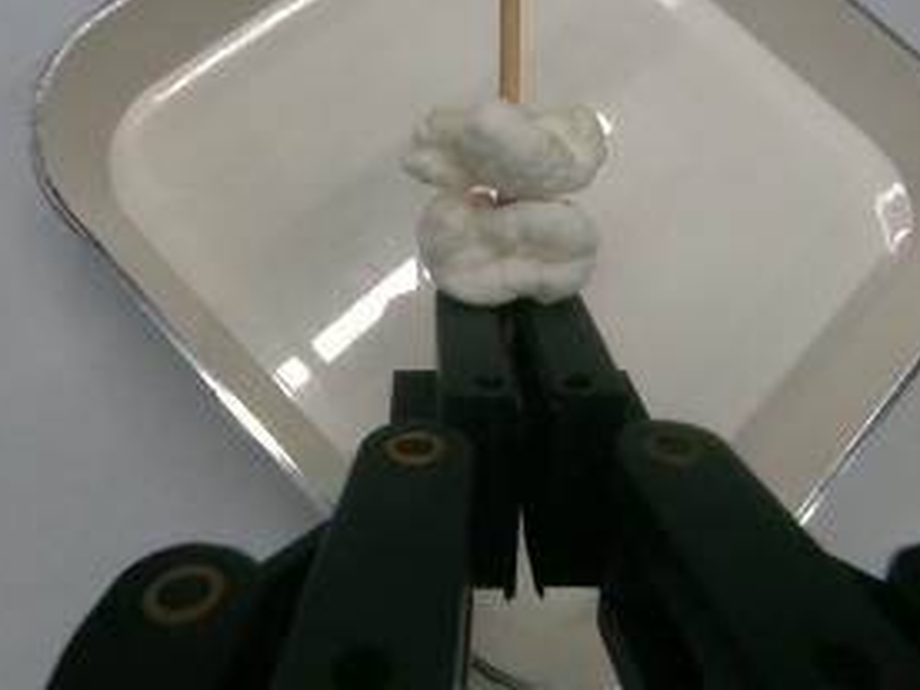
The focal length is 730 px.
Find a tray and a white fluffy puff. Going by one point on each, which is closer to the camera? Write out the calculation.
Tray: at (798, 198), depth ≈ 15.8 cm
White fluffy puff: at (505, 251), depth ≈ 9.8 cm
Compare the depths: 9.8 < 15.8
Answer: white fluffy puff
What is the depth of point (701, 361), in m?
0.143
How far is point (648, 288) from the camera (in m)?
0.147
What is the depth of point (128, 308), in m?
0.135
